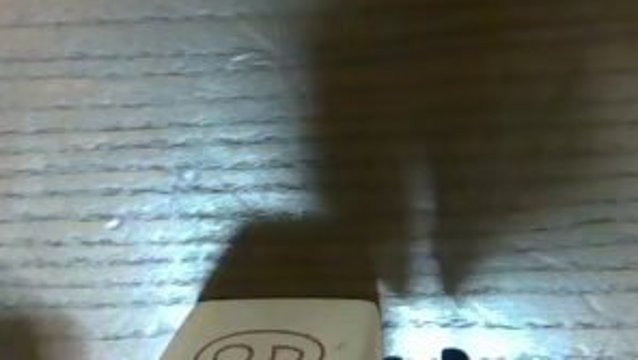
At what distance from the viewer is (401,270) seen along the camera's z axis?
108 mm

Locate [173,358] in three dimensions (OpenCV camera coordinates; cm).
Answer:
(-2.0, 2.5, 10.2)

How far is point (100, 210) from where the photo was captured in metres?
0.113

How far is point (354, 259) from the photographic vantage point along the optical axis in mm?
109

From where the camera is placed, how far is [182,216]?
111 millimetres

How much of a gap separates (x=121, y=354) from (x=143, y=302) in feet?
0.036

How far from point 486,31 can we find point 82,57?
2.27 inches

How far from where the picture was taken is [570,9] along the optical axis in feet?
0.300

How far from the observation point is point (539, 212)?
4.00 inches

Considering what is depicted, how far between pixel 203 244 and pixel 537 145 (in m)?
0.053

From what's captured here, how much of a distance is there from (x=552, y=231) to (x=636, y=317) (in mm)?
20

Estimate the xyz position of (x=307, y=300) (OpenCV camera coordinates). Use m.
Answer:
(-0.001, 0.019, 0.112)

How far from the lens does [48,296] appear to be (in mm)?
119

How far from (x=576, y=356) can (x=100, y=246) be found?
77 millimetres

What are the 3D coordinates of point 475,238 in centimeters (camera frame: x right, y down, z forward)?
(2.4, 0.9, 10.4)

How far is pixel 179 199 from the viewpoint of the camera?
11.0cm

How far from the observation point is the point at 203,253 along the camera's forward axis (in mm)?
112
